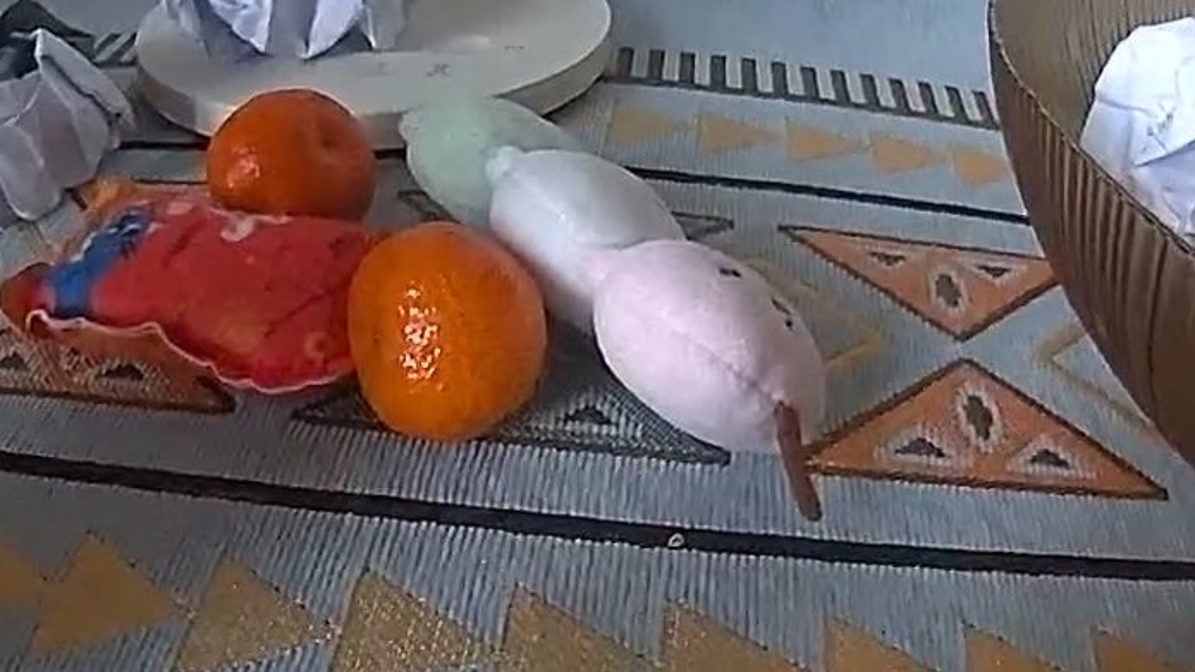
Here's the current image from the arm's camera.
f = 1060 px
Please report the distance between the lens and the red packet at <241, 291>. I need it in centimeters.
20.5 cm
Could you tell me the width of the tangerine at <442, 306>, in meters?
0.035 m
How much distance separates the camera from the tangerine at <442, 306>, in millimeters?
181 mm
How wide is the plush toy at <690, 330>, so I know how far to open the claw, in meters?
0.028 m
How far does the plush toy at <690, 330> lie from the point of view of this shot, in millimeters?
172 mm
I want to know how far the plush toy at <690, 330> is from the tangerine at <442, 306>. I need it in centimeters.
4.2 cm
